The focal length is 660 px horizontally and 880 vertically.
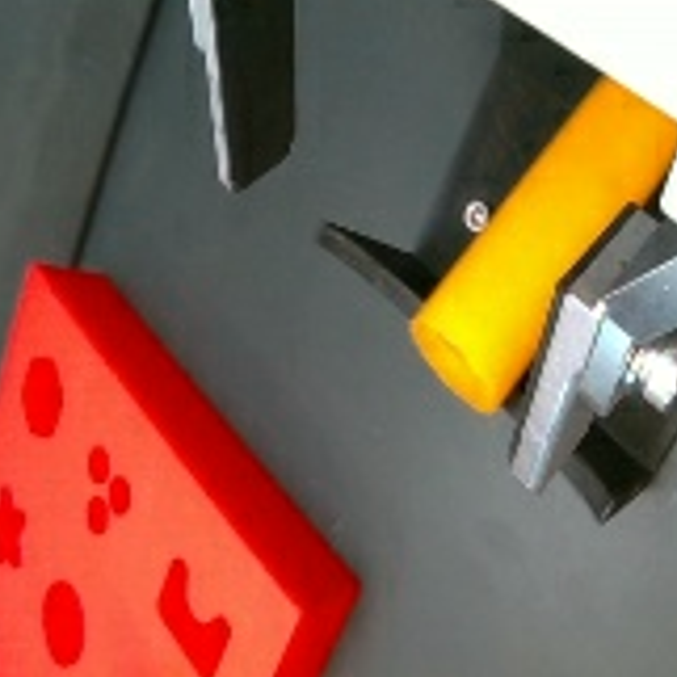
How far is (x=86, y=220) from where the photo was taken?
1.408 ft

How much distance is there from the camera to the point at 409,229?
0.301 metres

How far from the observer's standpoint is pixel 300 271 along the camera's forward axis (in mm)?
335

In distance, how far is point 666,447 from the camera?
23.3 centimetres

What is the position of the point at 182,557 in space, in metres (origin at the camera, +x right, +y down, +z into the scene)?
(-0.073, 0.077, 0.304)

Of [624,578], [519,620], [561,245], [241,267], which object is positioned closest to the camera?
[561,245]

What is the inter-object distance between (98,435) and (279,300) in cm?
10.8

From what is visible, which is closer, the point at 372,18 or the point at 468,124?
the point at 468,124

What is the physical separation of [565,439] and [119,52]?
0.351m

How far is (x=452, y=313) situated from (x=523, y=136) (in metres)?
0.094

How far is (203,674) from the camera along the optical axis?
0.298m

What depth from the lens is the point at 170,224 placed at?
1.273 feet

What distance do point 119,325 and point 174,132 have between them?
8.9 centimetres

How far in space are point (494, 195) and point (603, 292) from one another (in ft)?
0.570

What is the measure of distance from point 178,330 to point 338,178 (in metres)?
0.121

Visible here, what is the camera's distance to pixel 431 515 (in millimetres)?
290

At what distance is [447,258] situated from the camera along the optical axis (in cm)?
28.2

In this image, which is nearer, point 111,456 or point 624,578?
point 624,578

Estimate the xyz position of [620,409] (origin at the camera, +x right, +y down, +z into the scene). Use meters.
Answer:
(0.104, 0.020, 0.241)

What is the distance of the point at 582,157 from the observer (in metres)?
0.216

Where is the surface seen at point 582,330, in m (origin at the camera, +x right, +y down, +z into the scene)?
(0.039, -0.001, 0.106)

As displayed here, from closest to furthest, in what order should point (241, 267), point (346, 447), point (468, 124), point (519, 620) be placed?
point (519, 620) → point (468, 124) → point (346, 447) → point (241, 267)

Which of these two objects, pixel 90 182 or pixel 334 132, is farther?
pixel 90 182
